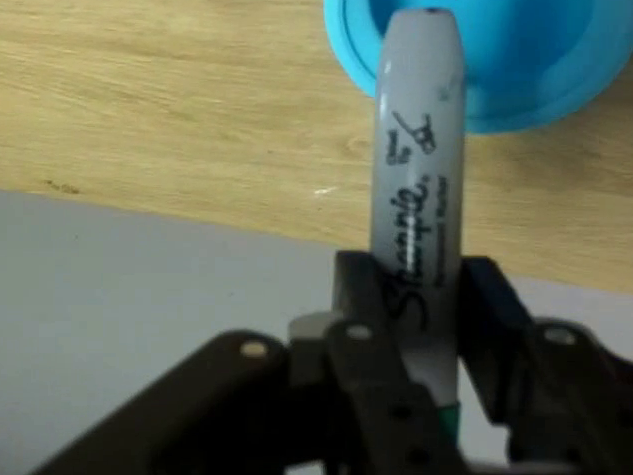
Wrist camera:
Input: Q: distance between pixel (141,459) and the bowl @ (549,111)? Report lengths in centimetres. Round it. Don't use digits.
Output: twenty centimetres
Input: What's the distance from my viewpoint to the bowl @ (549,111)? Report lengths in centimetres. Round it. Don't use digits.
Output: twenty-five centimetres
Input: So how far away from us is the marker @ (421,162) in this picture? Report lengths in centimetres. Round it. Don't use digits.
Output: sixteen centimetres
Input: farther from camera: pixel (141,459) than pixel (529,254)? Return a boolean.
Output: false
Input: Which is closest to the camera between pixel (369,455) and pixel (267,368)?
Output: pixel (369,455)
Input: Please tell me the depth of pixel (213,14) as seen from the camera. Report lengths in centimetres. Round it. Don't use digits.
Output: thirty-six centimetres
Input: What's the distance from my viewpoint to pixel (534,244)? Report lengths in centimetres. Round it. Don't use digits.
Output: forty-three centimetres
Input: Estimate the camera's range to pixel (114,394). Report lengths in centimetres. Round it. Don't use digits.
Output: eighty-three centimetres
